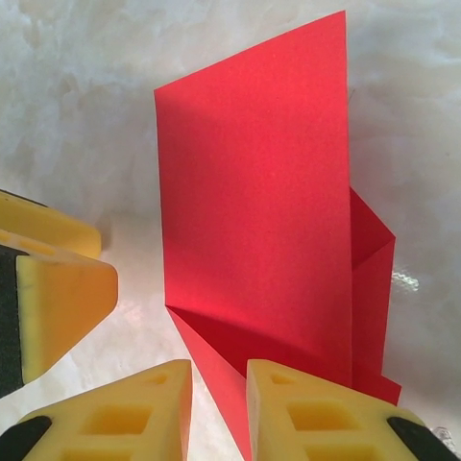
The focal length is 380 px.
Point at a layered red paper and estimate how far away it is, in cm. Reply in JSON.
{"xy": [279, 256], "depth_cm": 10.9}
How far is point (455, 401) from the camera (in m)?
0.11
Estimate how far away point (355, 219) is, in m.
0.13
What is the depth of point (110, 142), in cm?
20.5
